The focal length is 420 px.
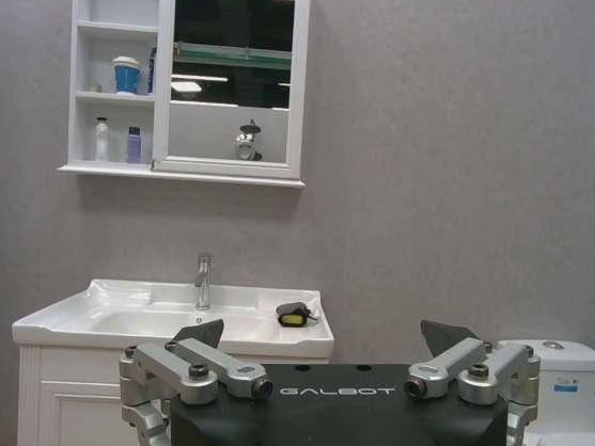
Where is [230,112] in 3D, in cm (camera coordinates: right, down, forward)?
(-22.0, -36.1, 137.0)

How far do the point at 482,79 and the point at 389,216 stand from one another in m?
0.585

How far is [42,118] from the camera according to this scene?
143.0cm

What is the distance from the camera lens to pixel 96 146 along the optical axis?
1368mm

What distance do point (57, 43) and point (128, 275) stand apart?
2.714 feet

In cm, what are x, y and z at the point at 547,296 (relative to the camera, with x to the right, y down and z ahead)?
(93.0, 27.3, 151.9)

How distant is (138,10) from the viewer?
1390 mm

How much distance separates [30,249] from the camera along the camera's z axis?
1451 millimetres

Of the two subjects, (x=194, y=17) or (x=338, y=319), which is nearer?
(x=194, y=17)

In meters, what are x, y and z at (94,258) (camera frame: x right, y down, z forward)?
(-0.713, 0.126, 1.459)

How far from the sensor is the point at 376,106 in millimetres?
1464

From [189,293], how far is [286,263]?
0.356 m

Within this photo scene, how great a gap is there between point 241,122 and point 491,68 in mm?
902

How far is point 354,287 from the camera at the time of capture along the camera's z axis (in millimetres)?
1501

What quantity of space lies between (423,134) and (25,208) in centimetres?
141.8

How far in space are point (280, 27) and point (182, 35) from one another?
1.037 feet

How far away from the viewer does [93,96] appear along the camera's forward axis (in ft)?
4.426

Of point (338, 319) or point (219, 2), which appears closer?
point (219, 2)

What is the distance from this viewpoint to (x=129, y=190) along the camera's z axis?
1450mm

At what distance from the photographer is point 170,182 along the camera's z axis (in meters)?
1.453
